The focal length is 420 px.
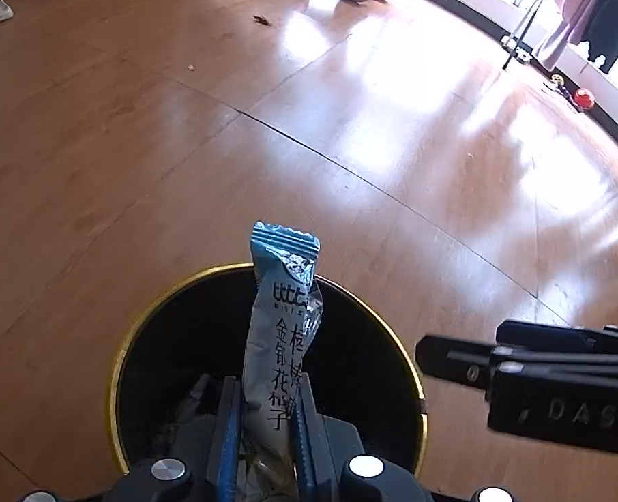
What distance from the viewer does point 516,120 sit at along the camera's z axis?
61.34 inches

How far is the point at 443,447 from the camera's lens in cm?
58.8

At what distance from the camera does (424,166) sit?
1024 millimetres

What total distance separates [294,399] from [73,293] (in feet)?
1.755

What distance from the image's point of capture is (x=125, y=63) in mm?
894

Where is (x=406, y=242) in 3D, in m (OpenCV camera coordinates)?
(0.196, -0.019, 0.826)

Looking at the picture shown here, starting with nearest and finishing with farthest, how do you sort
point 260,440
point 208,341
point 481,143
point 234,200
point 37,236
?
1. point 260,440
2. point 208,341
3. point 37,236
4. point 234,200
5. point 481,143

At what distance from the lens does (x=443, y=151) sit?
111.2 cm

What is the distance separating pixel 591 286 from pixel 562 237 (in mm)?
176

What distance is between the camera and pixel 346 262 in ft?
2.415

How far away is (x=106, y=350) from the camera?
0.497m

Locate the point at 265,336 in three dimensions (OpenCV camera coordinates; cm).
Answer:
(-1.2, 2.3, 10.9)

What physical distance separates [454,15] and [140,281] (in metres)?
2.847

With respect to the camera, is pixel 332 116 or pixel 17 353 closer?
pixel 17 353

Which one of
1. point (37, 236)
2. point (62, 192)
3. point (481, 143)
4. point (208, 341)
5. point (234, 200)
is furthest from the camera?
point (481, 143)

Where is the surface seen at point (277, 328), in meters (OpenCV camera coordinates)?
(-0.008, 0.020, 0.109)

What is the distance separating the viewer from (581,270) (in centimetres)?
106.7

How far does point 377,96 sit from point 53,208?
931 millimetres

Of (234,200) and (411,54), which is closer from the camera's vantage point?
(234,200)

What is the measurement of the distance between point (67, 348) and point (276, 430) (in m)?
0.491

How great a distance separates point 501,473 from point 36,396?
2.398 ft

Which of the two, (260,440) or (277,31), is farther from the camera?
(277,31)

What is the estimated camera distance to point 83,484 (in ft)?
1.270
